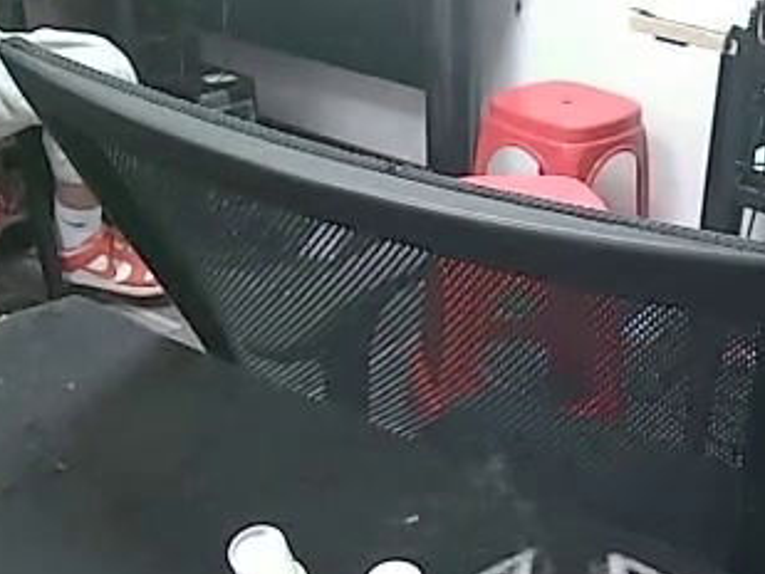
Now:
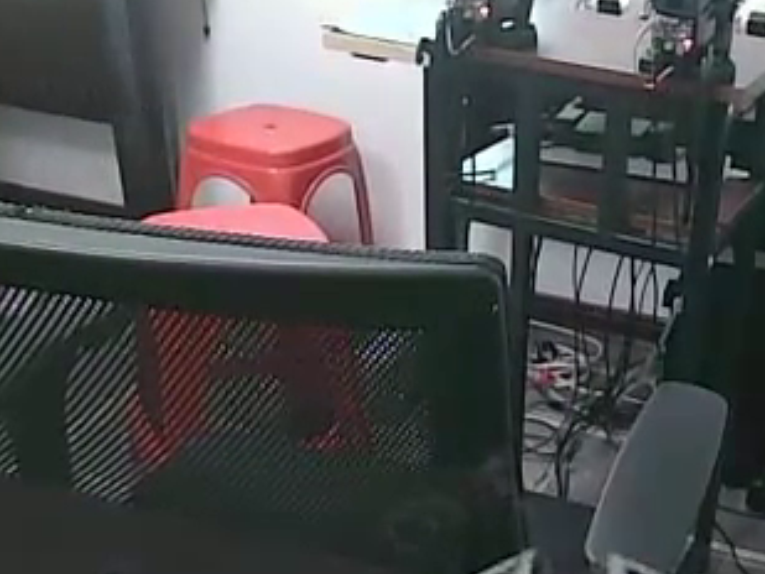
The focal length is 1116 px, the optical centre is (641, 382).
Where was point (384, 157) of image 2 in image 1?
[668, 140]
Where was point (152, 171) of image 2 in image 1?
[454, 136]
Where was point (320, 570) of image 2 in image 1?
[600, 537]
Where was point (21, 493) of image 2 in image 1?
[341, 424]
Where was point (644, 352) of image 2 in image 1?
out of view
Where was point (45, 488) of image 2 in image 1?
[363, 423]
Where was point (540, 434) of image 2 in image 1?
out of view
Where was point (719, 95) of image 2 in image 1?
out of view
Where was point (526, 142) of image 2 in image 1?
out of view
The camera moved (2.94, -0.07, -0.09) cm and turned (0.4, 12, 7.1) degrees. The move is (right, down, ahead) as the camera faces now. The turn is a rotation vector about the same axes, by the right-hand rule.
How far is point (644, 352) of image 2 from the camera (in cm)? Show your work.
Same point in image 1: out of view, so can't triangulate
Estimated depth ≈ 182.3 cm
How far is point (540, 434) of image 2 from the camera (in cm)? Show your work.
Same point in image 1: out of view, so can't triangulate
Estimated depth ≈ 169.1 cm
